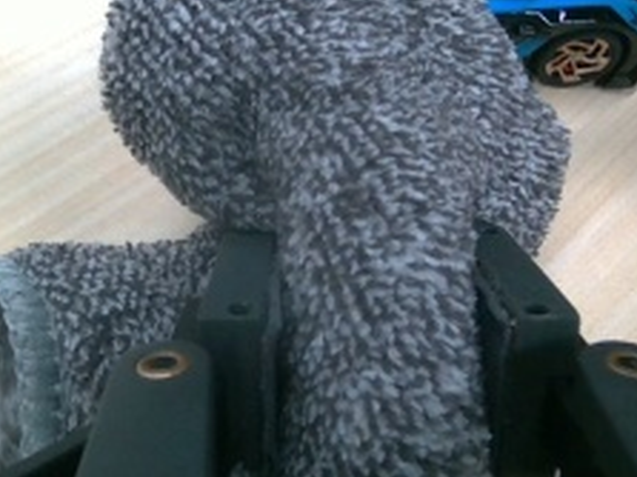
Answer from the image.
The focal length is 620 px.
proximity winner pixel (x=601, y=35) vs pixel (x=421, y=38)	Pixel (x=421, y=38).
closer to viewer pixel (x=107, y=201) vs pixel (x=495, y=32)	Pixel (x=495, y=32).
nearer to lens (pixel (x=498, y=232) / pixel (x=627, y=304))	Pixel (x=498, y=232).
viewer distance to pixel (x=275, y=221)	0.092 m.
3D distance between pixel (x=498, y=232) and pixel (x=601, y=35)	0.097 m.
